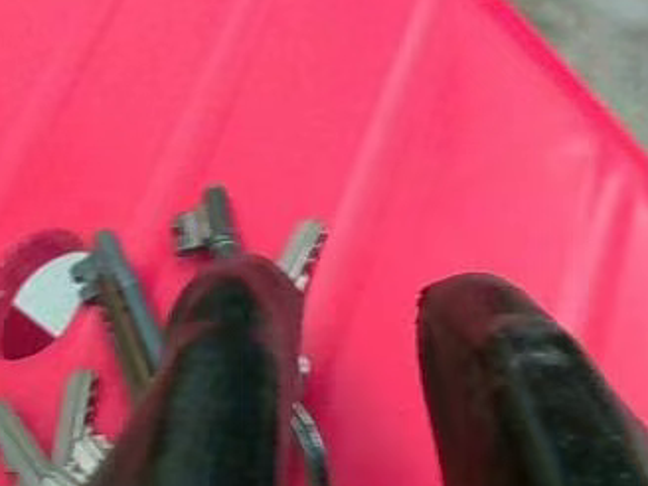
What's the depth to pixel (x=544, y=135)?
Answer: I'd estimate 0.158 meters.
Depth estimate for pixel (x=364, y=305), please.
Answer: Its depth is about 0.147 meters.
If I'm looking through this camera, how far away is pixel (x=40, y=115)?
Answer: 0.204 meters.
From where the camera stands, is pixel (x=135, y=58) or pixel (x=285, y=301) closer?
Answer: Closer: pixel (x=285, y=301)
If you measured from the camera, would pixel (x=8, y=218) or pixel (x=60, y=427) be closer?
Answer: That's pixel (x=60, y=427).
